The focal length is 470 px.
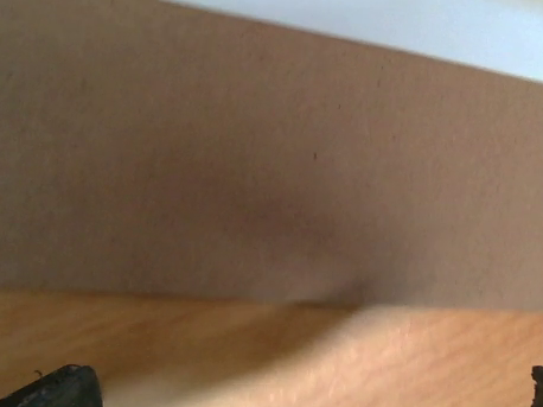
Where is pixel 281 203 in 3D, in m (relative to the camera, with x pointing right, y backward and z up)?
(0.003, -0.111, 0.000)

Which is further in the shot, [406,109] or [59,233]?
[406,109]

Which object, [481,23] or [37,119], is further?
[481,23]

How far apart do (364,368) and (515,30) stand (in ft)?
0.335

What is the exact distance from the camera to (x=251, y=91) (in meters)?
0.107

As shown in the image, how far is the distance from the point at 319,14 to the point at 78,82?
2.16 inches

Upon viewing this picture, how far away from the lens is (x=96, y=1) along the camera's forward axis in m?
0.097

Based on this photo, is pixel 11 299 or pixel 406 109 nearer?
pixel 11 299

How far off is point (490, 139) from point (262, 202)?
6.8 centimetres

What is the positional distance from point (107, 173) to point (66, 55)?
0.024 meters

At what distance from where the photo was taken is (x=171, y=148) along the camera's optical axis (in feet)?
0.337

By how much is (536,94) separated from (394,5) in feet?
0.169

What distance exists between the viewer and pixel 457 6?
120mm

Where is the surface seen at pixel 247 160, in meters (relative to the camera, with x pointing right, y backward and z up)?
(-0.005, -0.108, 0.010)

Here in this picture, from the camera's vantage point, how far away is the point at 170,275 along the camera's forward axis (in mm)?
105

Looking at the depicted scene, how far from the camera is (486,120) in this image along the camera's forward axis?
0.412 ft

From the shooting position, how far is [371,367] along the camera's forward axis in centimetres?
12.1

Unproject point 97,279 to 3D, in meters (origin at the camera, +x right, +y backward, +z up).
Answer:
(-0.037, -0.101, -0.016)

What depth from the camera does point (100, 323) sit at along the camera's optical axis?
0.101 metres

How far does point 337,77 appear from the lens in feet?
0.368

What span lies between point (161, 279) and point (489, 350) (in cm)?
9.8
